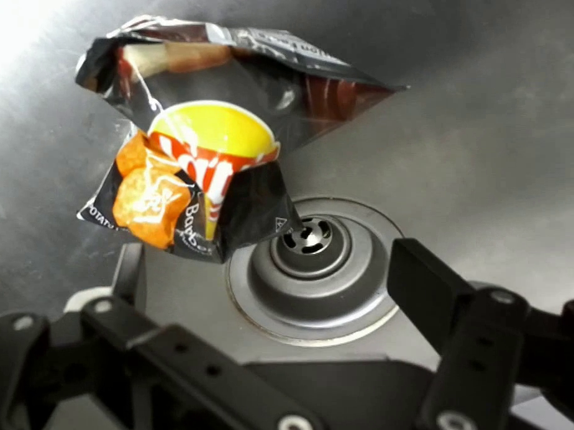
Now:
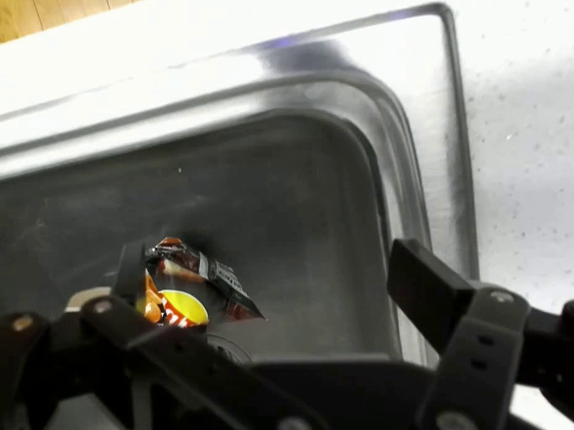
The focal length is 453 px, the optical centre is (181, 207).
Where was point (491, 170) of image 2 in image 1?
out of view
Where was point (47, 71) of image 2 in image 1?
out of view
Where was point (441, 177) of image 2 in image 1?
out of view
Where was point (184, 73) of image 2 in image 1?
out of view
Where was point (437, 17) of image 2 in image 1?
out of view
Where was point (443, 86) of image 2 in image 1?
out of view
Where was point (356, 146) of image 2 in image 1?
out of view
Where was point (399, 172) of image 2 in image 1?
out of view
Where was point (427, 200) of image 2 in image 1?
out of view
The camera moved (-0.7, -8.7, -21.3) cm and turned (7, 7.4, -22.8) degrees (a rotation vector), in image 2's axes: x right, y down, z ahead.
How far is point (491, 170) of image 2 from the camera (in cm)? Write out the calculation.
Same point in image 1: out of view, so can't triangulate
Estimated depth ≈ 26.7 cm
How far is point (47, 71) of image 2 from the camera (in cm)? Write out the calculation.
Same point in image 1: out of view, so can't triangulate
Estimated depth ≈ 28.0 cm
